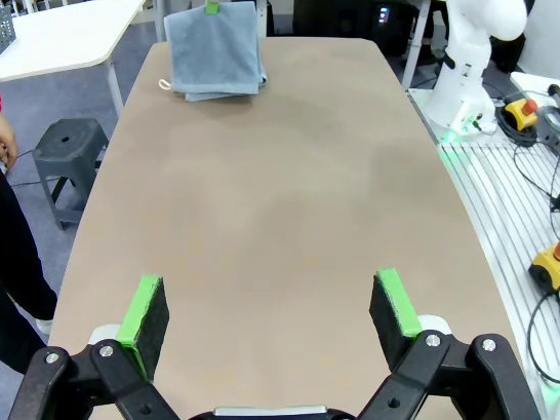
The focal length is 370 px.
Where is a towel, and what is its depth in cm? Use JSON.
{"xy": [215, 52], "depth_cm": 68.4}
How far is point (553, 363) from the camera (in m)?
0.464
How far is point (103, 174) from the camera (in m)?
0.588
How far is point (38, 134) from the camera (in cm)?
206.3
